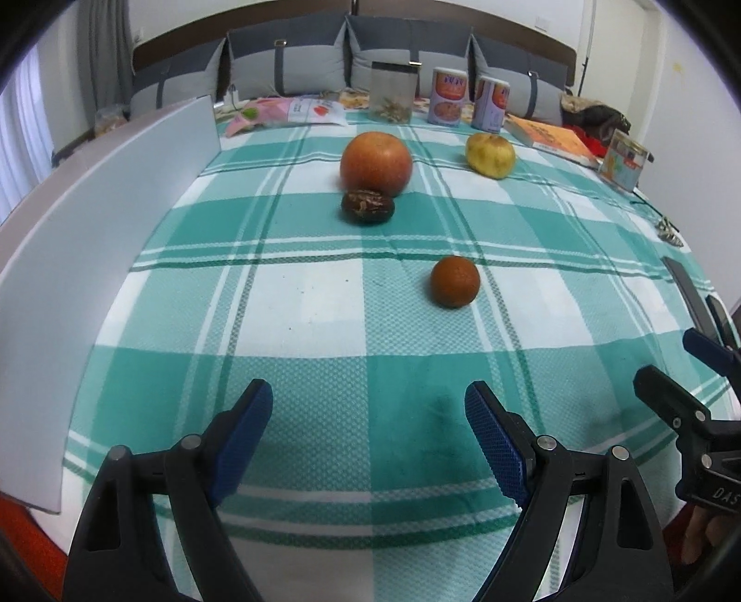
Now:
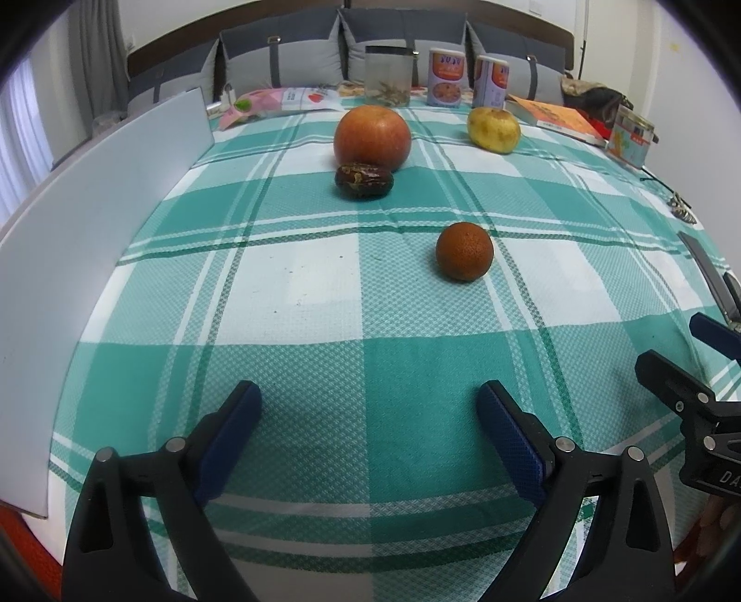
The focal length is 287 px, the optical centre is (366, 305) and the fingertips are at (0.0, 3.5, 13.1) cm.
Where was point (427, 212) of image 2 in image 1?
[424, 240]
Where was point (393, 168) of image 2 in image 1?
[394, 194]
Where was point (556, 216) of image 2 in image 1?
[542, 245]
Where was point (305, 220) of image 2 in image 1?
[314, 242]
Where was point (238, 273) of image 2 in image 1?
[253, 289]
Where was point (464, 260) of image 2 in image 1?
[454, 290]
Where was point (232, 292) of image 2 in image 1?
[248, 308]
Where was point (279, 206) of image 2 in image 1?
[289, 225]
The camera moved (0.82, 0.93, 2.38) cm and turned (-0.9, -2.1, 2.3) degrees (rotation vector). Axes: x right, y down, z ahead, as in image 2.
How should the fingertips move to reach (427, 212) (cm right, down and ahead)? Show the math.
Match in image 1: (424, 240)
Lens distortion: too large to triangulate
Estimated depth ≈ 19.2 cm
Right of the camera ≈ 4.3 cm
Down from the camera ≈ -6.6 cm
Offset = (right, down, depth) − fingertips = (4.3, -6.6, 19.2) − (0.0, 3.5, 13.1) = (4.3, -10.1, 6.1) cm
Between the fingers? no
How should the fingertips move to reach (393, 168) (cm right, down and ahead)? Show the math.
Match in image 1: (394, 194)
Lens distortion: too large to triangulate
Estimated depth ≈ 22.7 cm
Right of the camera ≈ 2.3 cm
Down from the camera ≈ -11.9 cm
Offset = (right, down, depth) − fingertips = (2.3, -11.9, 22.7) − (0.0, 3.5, 13.1) = (2.3, -15.4, 9.6) cm
Between the fingers? no
